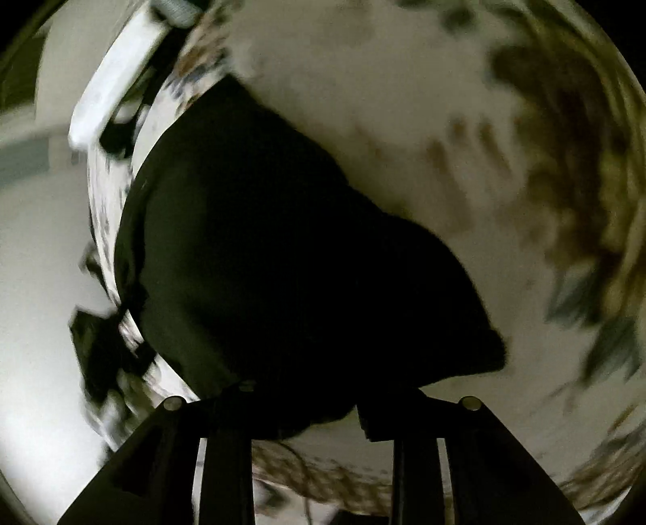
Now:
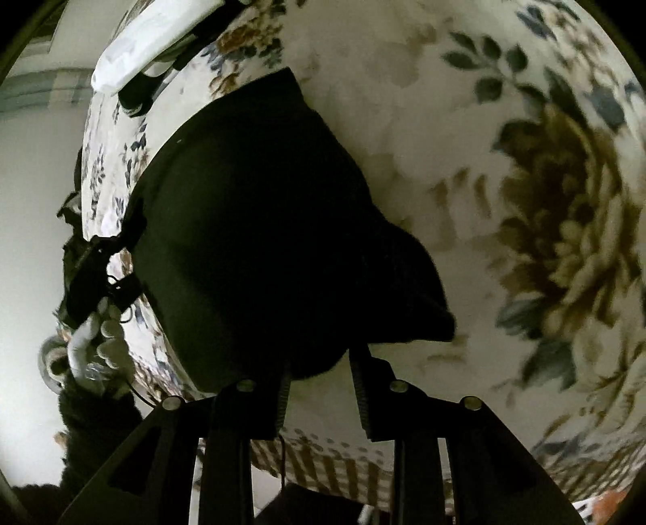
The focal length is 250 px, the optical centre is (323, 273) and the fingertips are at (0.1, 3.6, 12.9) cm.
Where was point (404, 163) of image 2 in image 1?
[383, 134]
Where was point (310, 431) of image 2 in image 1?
[346, 461]
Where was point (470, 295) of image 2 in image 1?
[508, 286]
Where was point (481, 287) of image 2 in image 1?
[520, 271]
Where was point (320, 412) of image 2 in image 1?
[351, 441]
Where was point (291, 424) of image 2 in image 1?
[325, 454]
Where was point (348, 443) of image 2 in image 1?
[385, 469]
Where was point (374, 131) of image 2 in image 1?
[339, 107]
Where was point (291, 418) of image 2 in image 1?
[325, 449]
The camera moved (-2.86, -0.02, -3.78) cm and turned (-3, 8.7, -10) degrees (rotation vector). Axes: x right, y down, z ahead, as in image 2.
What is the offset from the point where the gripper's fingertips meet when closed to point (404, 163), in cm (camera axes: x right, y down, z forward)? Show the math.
Match in image 1: (383, 134)
Lens distortion: noticeable, but triangulation still works here
Corrected for the turn = (383, 134) rotated by (3, -8.7, 10) degrees = (369, 131)
Parallax in x = 369 - 404 = -35 px
Pixels from centre = 369 - 323 = 46 px
Depth = (focal length × move right - pixels from centre × move ahead) / parallax = (250 × (-2.86) - 46 × (-3.78)) / (-35) = (-715 - (-173.88)) / (-35) = -541.12 / (-35) = 15.5 cm
Right of the camera ≈ 5.6 cm
Down from the camera ≈ -7.6 cm
Offset = (right, down, depth) - fingertips = (5.6, -7.6, 15.5) - (0.1, 3.6, 12.9) = (5.5, -11.2, 2.6) cm
If I closed now, would that point be between the fingertips? no
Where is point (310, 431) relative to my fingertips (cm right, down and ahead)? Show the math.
Match in image 1: (346, 461)
Lens distortion: noticeable, but triangulation still works here
Corrected for the turn = (346, 461) rotated by (3, -8.7, 10) degrees = (277, 440)
Parallax in x = 277 - 310 = -33 px
Pixels from centre = 277 - 323 = -46 px
Depth = (focal length × move right - pixels from centre × move ahead) / parallax = (250 × (-2.86) - (-46) × (-3.78)) / (-33) = (-715 - 173.88) / (-33) = -888.88 / (-33) = 26.9 cm
Right of the camera ≈ -1.6 cm
Down from the camera ≈ 19.8 cm
Offset = (right, down, depth) - fingertips = (-1.6, 19.8, 26.9) - (0.1, 3.6, 12.9) = (-1.7, 16.2, 14.0) cm
If I closed now, would that point be between the fingertips? no
